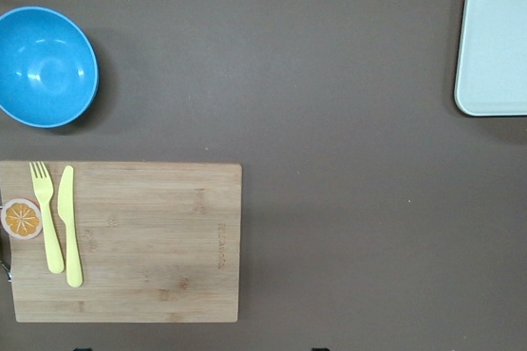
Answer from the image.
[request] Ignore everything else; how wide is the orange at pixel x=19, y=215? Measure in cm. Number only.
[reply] 5.4
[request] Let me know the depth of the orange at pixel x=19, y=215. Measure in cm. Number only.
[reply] 49.9
